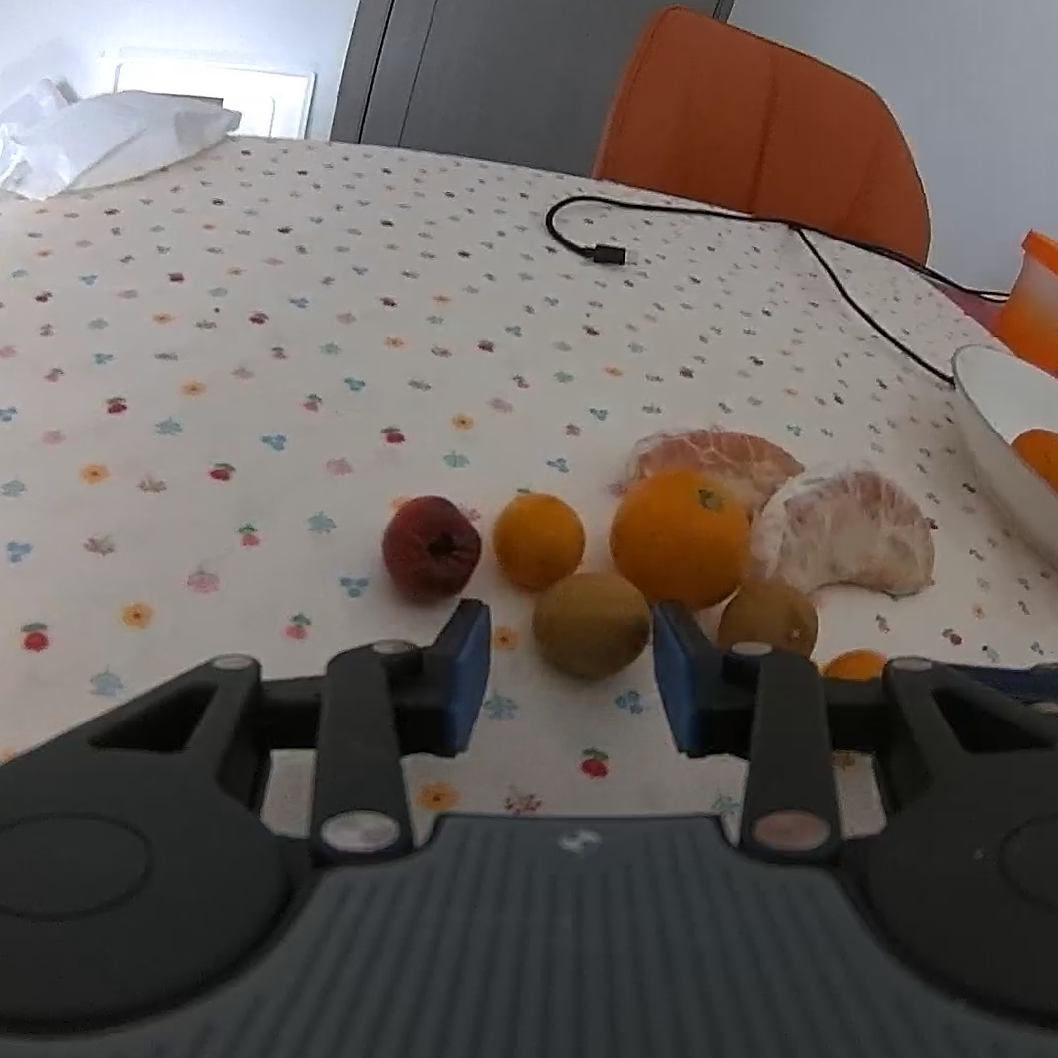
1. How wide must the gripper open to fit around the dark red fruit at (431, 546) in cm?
2.4 cm
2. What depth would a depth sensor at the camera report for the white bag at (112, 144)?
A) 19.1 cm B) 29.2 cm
B) 29.2 cm
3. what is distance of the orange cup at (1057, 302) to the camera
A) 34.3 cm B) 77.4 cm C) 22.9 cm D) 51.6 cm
D) 51.6 cm
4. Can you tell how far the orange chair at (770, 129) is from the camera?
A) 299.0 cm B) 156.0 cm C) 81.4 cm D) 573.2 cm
C) 81.4 cm
